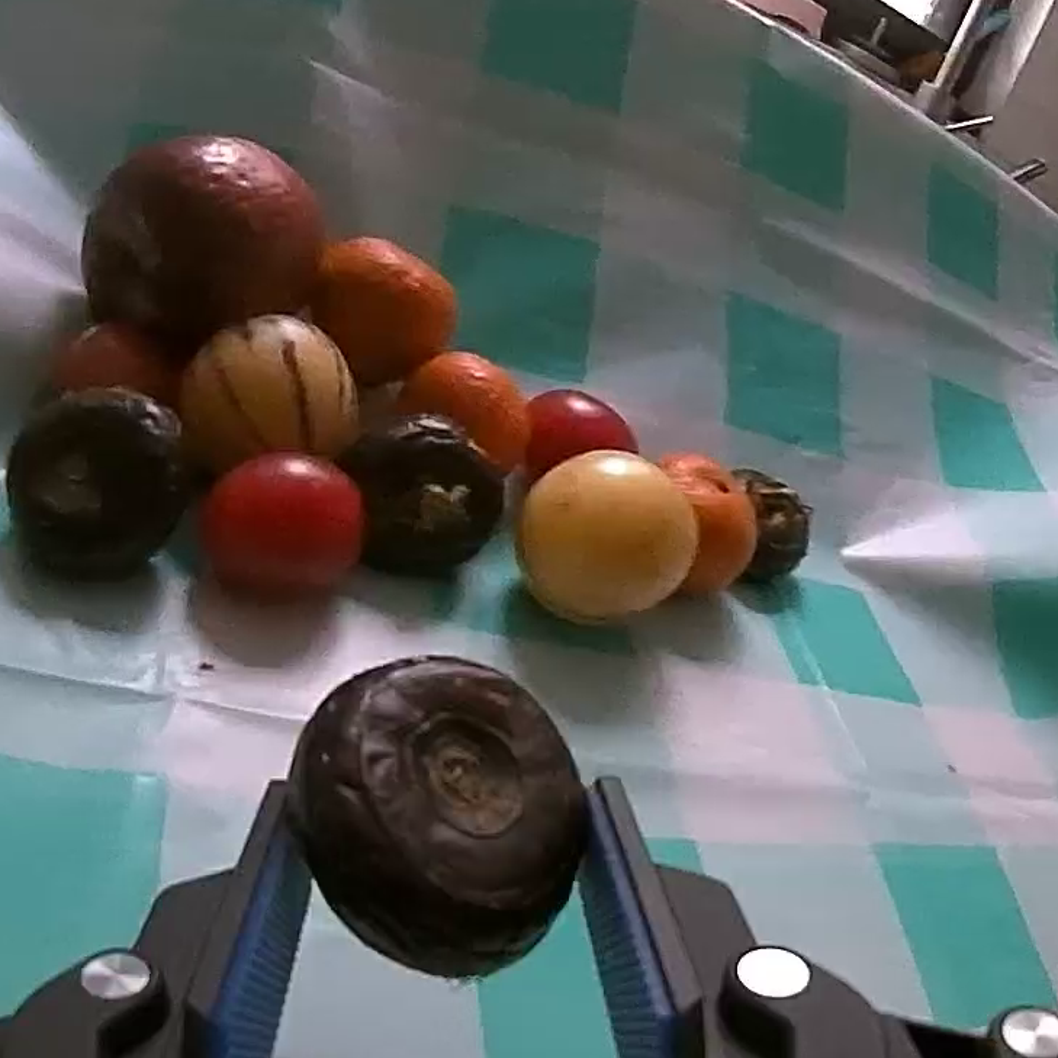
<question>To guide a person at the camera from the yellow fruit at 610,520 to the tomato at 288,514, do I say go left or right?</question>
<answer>left</answer>
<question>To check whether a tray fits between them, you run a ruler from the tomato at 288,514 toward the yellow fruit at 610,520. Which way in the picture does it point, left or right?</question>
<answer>right</answer>
